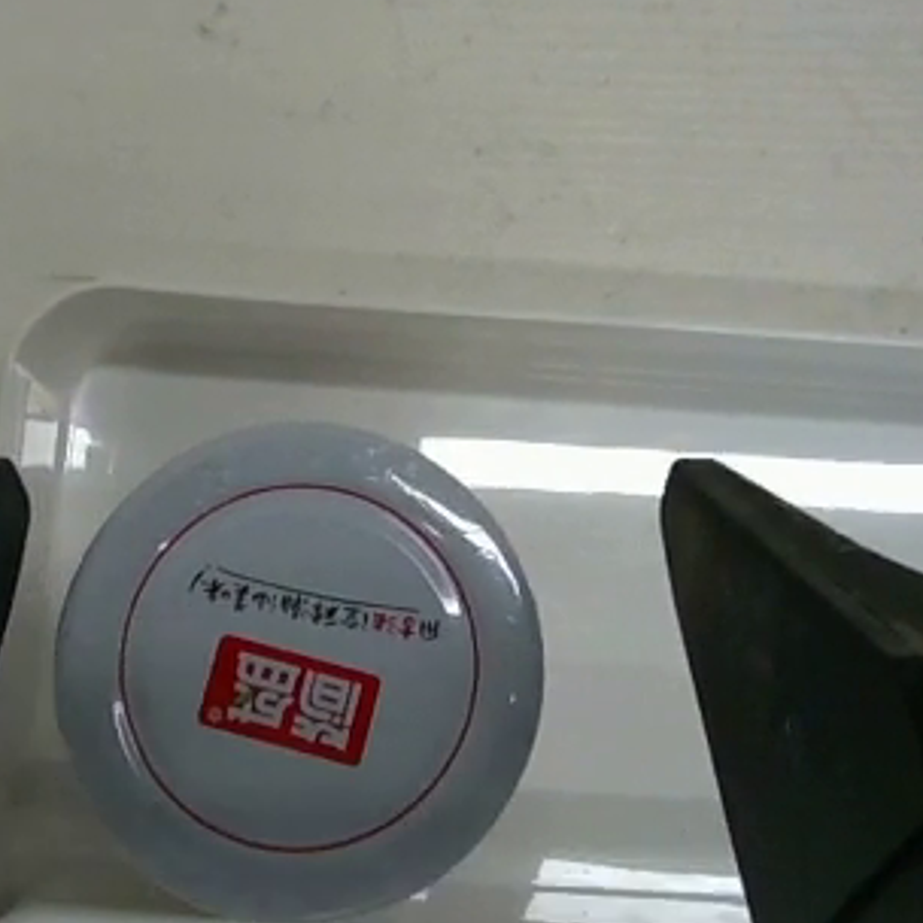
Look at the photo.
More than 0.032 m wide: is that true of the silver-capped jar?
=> yep
